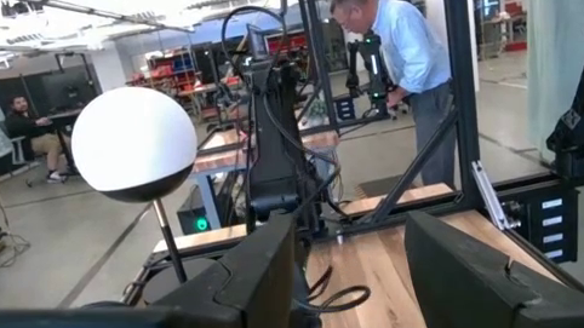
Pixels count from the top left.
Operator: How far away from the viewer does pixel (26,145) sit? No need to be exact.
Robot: 5.2m.
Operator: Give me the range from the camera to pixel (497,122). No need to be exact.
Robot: 4.0m.
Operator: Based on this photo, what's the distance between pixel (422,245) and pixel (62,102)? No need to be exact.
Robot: 5.6m.
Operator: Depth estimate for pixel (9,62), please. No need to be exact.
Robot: 4.8m.
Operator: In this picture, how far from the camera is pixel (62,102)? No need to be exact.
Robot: 4.9m.
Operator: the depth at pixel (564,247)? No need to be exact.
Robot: 0.9m.
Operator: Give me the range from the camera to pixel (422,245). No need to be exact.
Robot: 0.1m.
